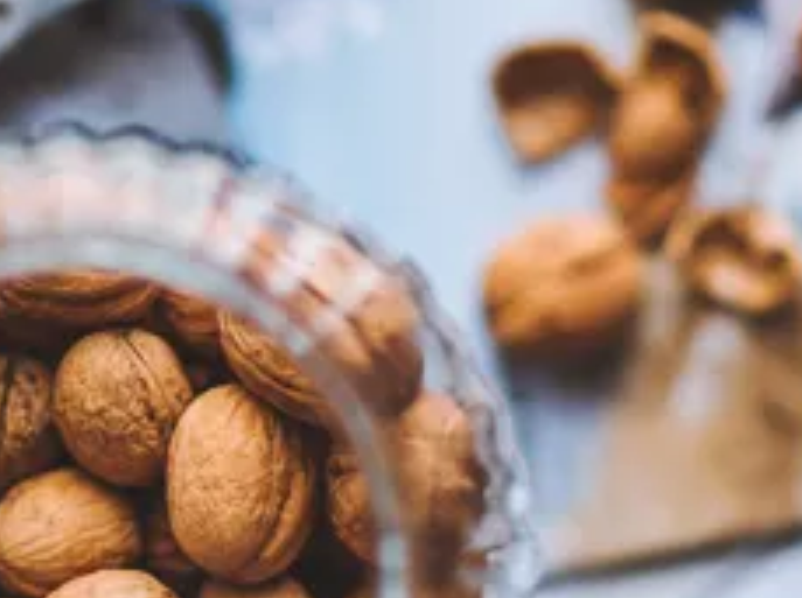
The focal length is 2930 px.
I'd like the distance from the camera to the pile of walnuts at (113, 582). 589 millimetres
The walnut half shell at (555, 96) is less than 400 millimetres from camera, true? no
Estimate the distance that separates the pile of walnuts at (113, 582) and the walnut half shell at (555, 96). 186 millimetres
What depth would a depth sensor at the camera report for the point at (695, 407)? 697 millimetres
